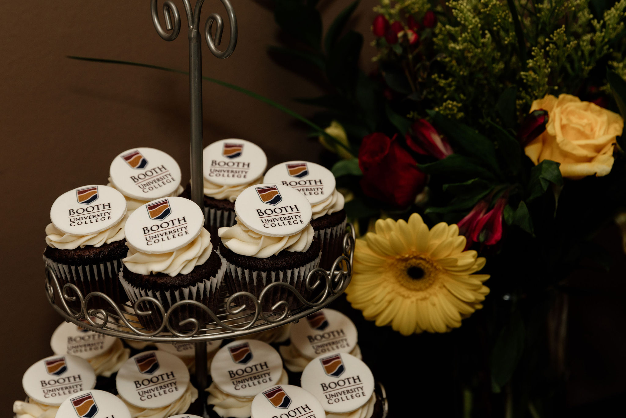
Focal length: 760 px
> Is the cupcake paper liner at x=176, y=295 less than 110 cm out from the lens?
yes
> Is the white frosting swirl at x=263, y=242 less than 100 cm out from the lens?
yes
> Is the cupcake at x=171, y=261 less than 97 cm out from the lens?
yes
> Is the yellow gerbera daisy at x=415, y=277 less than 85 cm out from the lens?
yes
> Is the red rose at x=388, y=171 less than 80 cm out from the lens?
yes
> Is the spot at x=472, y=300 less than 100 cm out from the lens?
yes
